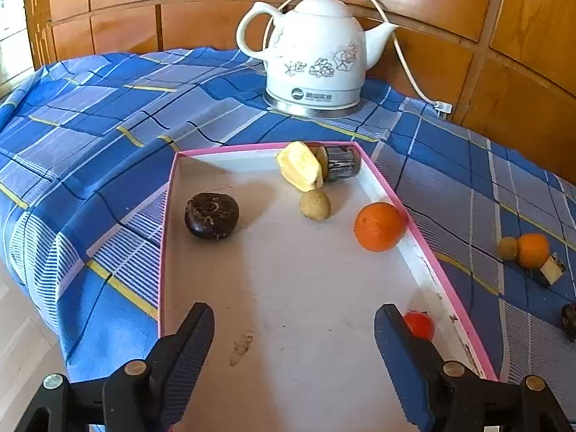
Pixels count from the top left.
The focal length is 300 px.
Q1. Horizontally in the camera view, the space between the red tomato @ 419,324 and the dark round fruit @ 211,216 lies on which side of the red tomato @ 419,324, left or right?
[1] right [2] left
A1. 2

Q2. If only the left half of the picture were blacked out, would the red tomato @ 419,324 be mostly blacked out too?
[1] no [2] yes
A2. 1

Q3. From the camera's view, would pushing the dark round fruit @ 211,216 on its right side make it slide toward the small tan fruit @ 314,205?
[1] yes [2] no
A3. 2

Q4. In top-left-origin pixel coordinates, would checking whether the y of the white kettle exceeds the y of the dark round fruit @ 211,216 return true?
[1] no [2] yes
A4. 1

